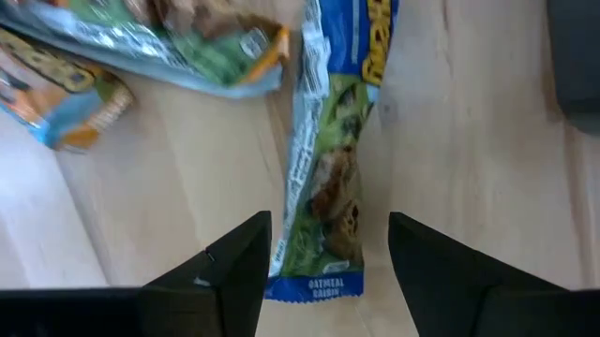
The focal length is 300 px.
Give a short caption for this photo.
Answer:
Gripper above wrapped snack bars on wood
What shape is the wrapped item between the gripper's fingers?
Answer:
It is a long, narrow strip with a flat, straight end.
Shift needed to aim at the spot at (328, 188), excluding any forward motion? Answer in a sentence.
Answer:
Relative to where the gripper currently aims, the spot at (328, 188) lies 0.1 cm left and 1.3 cm up.
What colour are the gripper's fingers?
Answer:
Black
